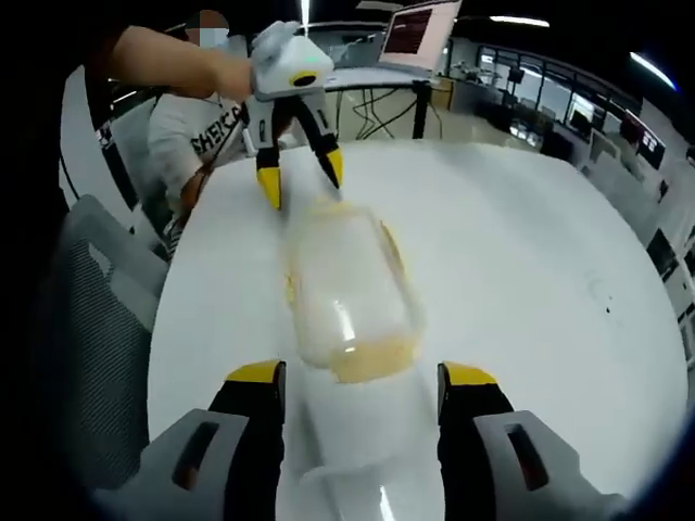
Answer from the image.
Determine whether the container is narrower than 3 in.
1: Yes
2: No
Answer: 2
Find the depth of the container.
1: 8.5 in
2: 17.3 in
Answer: 1
